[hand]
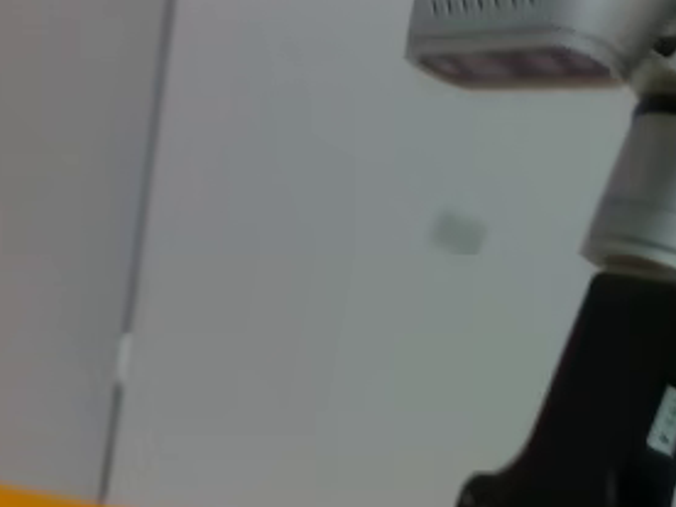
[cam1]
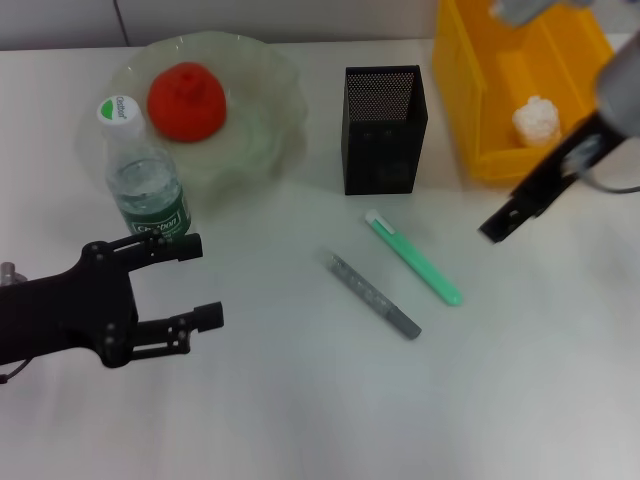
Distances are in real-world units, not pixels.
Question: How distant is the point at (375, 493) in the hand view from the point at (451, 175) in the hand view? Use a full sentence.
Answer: The actual distance between the point at (451, 175) in the hand view and the point at (375, 493) in the hand view is close to 0.196 m.

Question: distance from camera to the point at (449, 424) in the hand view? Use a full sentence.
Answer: The depth of the point at (449, 424) in the hand view is 0.878 m.

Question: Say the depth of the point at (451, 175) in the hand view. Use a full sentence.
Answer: The scene depth at the point at (451, 175) in the hand view is 0.882 m.

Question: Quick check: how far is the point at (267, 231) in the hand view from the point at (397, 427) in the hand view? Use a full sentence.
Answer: The 3D distance between the point at (267, 231) in the hand view and the point at (397, 427) in the hand view comes to 0.144 m.

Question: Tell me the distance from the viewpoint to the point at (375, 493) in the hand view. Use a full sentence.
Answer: From the lens, the point at (375, 493) in the hand view is about 0.890 m away.

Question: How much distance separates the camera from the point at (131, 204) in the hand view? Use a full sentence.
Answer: The distance from the camera to the point at (131, 204) in the hand view is 0.928 m.

